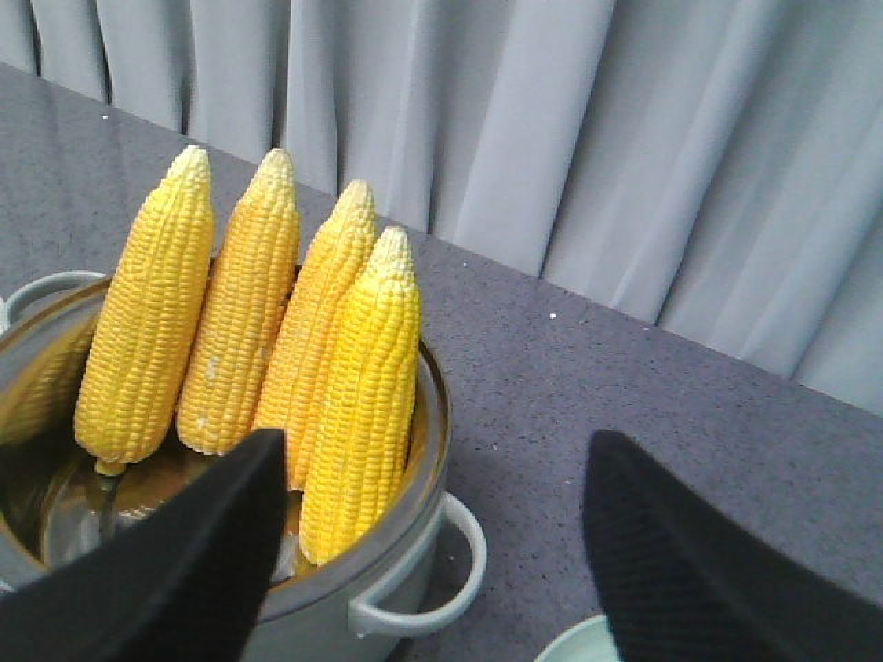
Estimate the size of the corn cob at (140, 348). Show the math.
True size ≈ 18.8 cm
Edge pixels: (107, 474), (194, 146)
Size in the image = √((194 - 107)² + (474 - 146)²) = 339 px
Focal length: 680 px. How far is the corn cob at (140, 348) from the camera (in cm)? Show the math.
Depth = focal length × true size / size in the image = 680 × 18.8 / 339 = 37.7 cm
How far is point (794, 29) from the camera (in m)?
0.512
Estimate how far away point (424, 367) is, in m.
0.389
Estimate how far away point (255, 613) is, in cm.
10.3
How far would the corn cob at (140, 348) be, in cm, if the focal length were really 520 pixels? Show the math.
Depth = focal length × true size / size in the image = 520 × 18.8 / 339 = 28.8 cm
